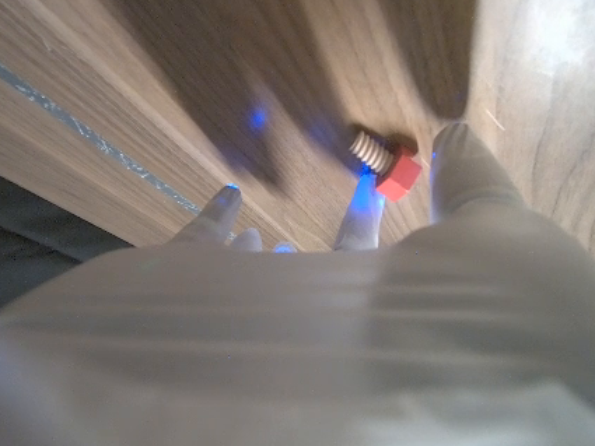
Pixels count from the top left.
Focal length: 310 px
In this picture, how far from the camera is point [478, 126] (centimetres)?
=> ~13.3 centimetres
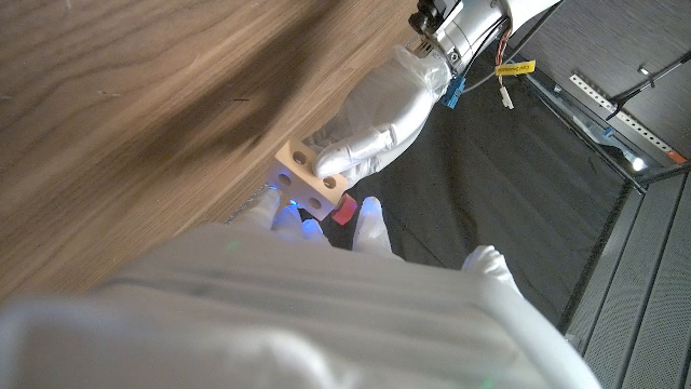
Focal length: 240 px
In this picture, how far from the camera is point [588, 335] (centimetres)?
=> ~134.0 centimetres
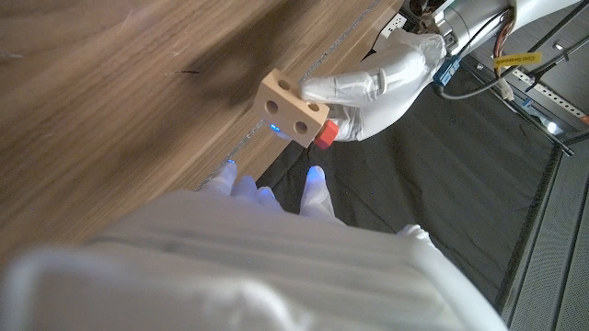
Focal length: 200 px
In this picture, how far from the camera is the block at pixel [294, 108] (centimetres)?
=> ~19.0 centimetres
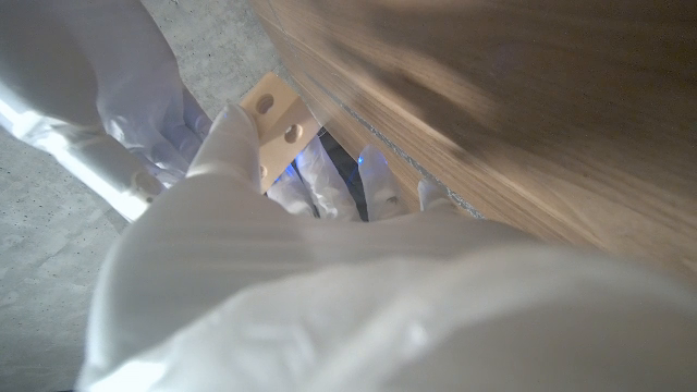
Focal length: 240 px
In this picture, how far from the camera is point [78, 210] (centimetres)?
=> ~70.5 centimetres
